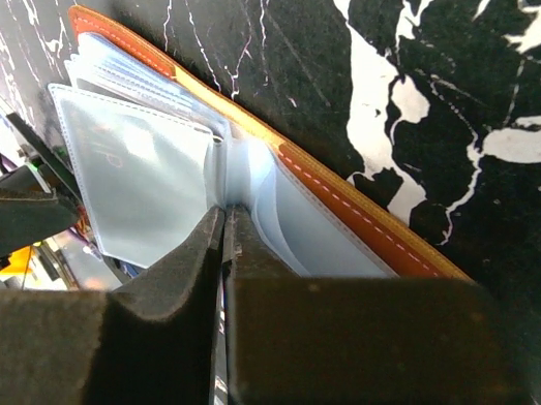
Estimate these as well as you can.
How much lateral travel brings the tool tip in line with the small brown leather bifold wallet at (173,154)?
15 millimetres left
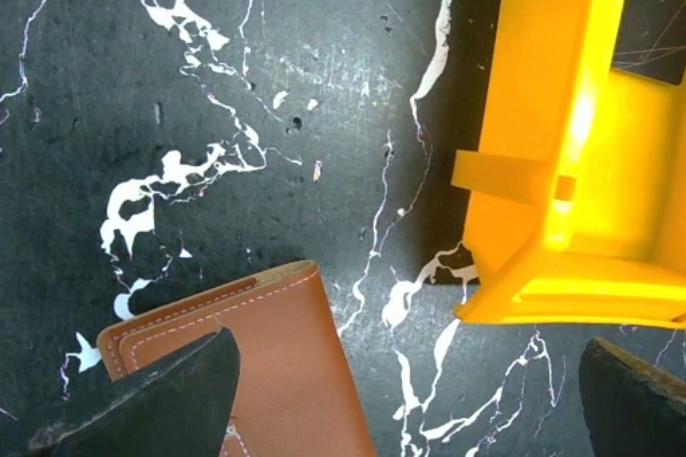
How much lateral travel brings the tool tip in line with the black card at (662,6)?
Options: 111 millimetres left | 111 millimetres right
111 millimetres right
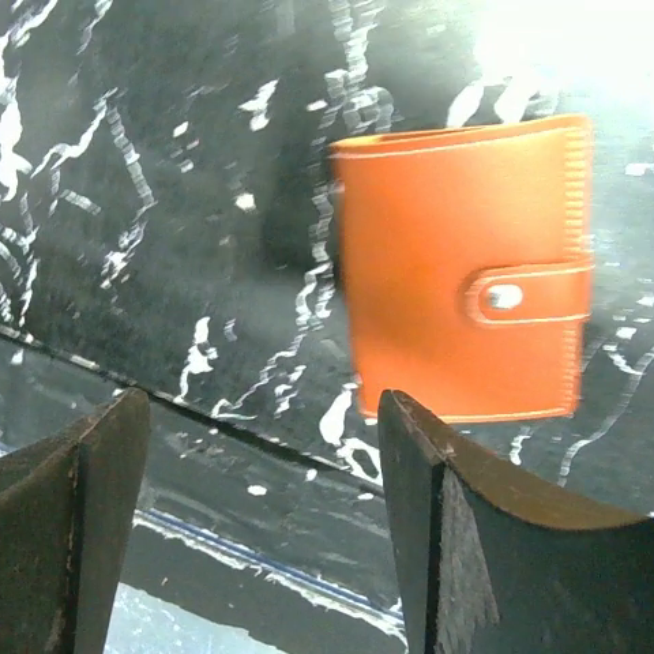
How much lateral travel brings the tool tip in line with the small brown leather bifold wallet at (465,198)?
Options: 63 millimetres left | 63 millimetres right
63 millimetres right
